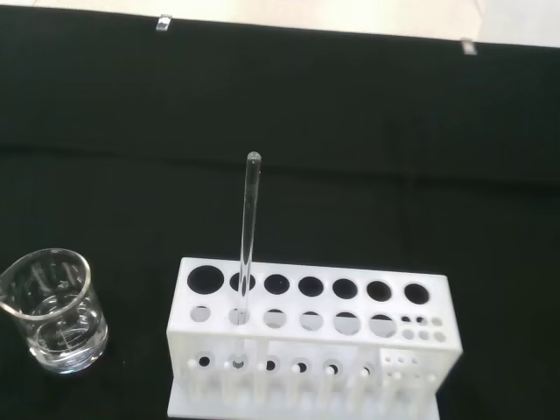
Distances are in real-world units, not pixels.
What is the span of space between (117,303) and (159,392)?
0.336 feet

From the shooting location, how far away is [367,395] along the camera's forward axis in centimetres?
45.7

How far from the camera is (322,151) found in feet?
2.258

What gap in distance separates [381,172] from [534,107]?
0.289m

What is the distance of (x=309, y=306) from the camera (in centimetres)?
42.9

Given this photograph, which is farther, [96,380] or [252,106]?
[252,106]

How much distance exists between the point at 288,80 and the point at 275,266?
0.411m

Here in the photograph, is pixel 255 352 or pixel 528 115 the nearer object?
pixel 255 352

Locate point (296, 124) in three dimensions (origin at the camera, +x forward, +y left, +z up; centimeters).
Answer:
(72.1, -1.8, 11.6)

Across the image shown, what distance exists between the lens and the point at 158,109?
0.720m

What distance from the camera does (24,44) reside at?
31.46 inches

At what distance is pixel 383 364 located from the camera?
1.426ft

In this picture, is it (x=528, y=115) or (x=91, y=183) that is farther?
(x=528, y=115)

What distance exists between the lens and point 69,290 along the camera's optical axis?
18.56 inches

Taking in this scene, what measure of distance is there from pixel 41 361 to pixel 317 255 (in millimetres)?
281

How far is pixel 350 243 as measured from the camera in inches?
23.20

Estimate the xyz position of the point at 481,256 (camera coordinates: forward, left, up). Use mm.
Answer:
(590, -218, -51)

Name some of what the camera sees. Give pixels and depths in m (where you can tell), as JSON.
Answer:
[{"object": "rod", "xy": [248, 232]}, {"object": "rack", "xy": [306, 342], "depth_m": 0.413}]
